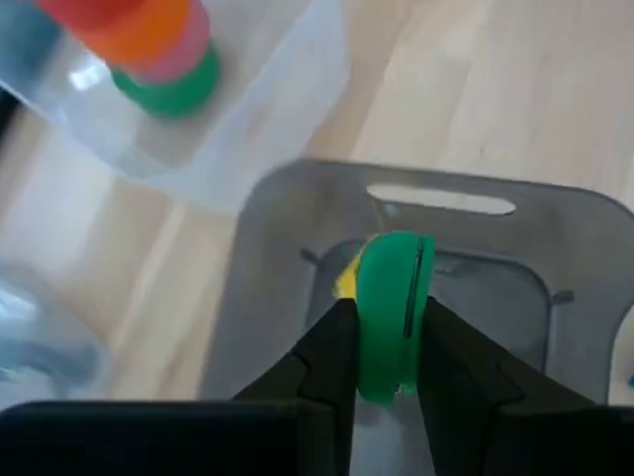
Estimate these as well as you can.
Q1. depth from camera for the small green stapler at (391, 311)
A) 19.5 centimetres B) 9.2 centimetres
A1. B

Q2. What depth would a depth sensor at the camera report for the spot at pixel (573, 359)?
A) 19.6 centimetres B) 29.2 centimetres
A2. A

Q3. How far from the camera would you say the spot at pixel (129, 115) is?
A) 29.2 centimetres B) 49.5 centimetres
A3. A

